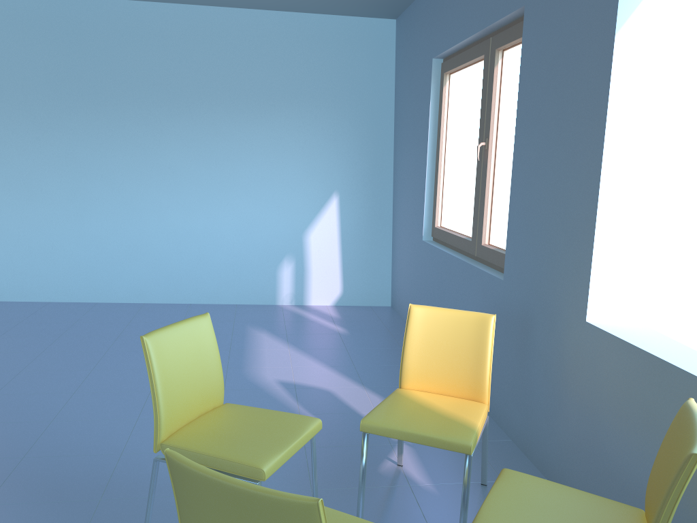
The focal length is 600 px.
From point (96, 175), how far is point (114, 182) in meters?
0.15

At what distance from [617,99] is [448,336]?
3.40 feet

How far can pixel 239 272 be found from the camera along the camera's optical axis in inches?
205

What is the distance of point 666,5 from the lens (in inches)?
80.2

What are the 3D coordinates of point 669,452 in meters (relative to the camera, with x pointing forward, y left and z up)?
(1.46, -0.77, -0.46)

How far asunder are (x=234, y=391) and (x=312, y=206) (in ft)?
7.55

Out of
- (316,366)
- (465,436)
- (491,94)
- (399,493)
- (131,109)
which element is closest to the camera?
(465,436)

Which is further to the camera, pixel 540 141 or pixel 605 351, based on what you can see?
pixel 540 141

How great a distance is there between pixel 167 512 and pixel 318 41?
4.15 meters

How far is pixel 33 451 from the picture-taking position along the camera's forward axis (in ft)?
8.38

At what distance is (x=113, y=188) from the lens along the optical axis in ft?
16.4

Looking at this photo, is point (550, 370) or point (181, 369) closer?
point (181, 369)

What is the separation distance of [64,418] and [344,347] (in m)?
1.83

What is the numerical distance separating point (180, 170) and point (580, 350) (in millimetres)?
3794

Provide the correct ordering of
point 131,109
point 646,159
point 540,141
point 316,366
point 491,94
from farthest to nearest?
point 131,109 > point 316,366 > point 491,94 > point 540,141 > point 646,159

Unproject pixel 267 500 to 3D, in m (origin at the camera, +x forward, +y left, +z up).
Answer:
(1.02, 0.14, -0.41)

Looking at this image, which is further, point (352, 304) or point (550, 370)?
point (352, 304)

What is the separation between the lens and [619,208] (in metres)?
2.14

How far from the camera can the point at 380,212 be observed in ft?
17.5

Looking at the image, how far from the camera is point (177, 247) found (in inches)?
201

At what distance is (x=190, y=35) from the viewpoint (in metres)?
5.04

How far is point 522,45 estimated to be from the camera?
275cm

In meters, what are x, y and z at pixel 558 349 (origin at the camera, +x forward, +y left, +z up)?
(2.39, -0.83, -0.35)
